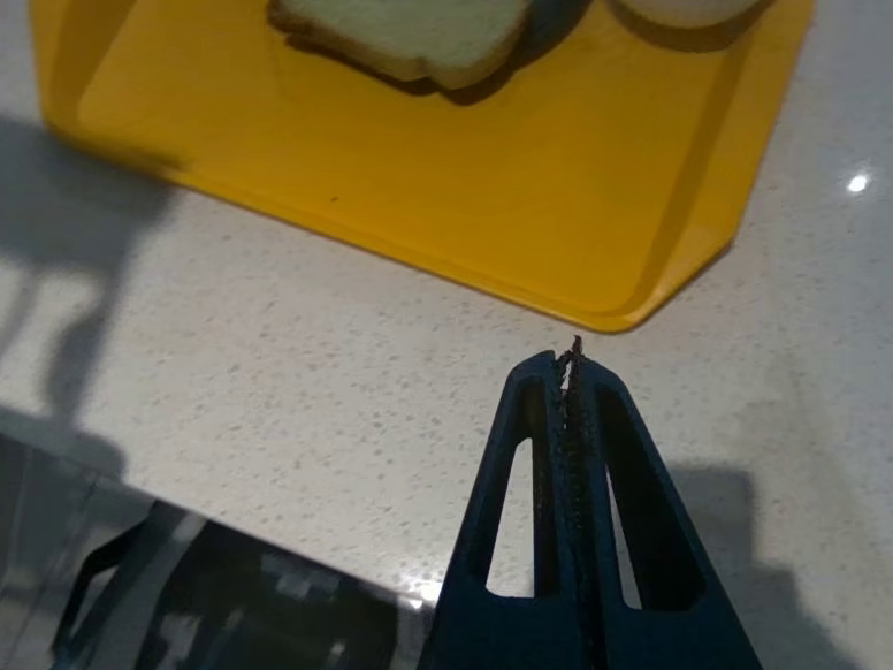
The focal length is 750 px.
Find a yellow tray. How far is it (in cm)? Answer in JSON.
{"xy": [556, 191], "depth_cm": 40.9}
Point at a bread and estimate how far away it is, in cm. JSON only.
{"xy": [443, 42], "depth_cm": 39.4}
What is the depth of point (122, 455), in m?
0.395
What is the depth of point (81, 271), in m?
0.422
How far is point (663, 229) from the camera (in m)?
0.395
